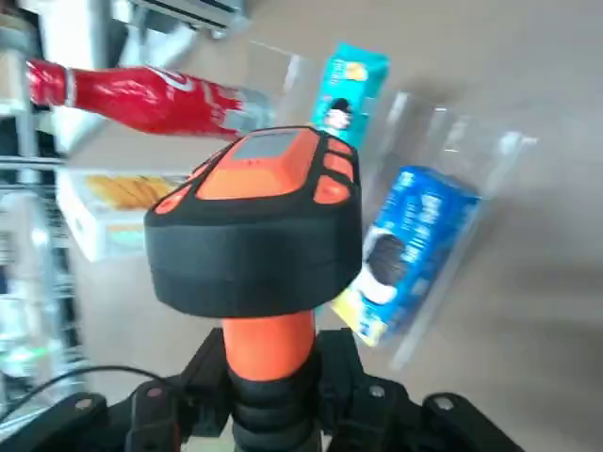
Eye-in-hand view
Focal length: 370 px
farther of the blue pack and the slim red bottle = blue pack
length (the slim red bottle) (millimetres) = 183
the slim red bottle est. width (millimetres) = 49
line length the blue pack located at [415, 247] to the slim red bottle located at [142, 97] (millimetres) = 256
